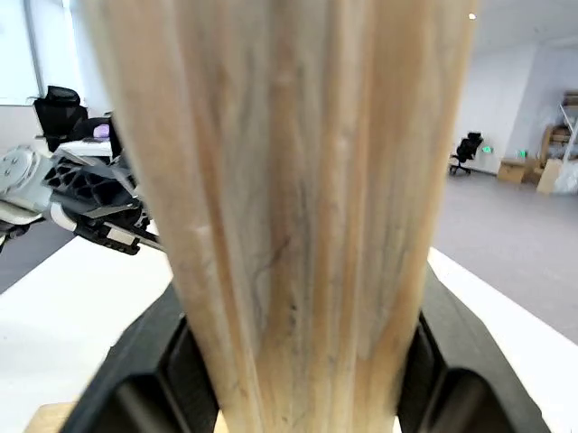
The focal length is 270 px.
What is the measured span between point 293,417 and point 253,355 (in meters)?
0.021

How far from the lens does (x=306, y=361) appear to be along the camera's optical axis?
5.9 centimetres

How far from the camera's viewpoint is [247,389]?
6.3cm

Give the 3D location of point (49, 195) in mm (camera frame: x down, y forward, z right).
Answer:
(-31, 243, -221)

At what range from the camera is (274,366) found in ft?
0.198

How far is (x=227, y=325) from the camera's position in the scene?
5.6cm

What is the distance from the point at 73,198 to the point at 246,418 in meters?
0.248

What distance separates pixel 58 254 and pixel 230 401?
603 mm

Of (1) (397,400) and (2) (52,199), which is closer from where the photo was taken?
(1) (397,400)

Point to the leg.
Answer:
[290,226]

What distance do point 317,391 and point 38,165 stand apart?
0.320m

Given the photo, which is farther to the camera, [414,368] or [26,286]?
[26,286]

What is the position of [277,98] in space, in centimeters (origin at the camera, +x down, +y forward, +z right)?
(-1.8, 3.8, -0.3)

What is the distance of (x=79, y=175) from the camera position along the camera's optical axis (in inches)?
8.98

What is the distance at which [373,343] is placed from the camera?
58 mm

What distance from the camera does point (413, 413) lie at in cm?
6.1

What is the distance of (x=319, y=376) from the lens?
2.39 inches
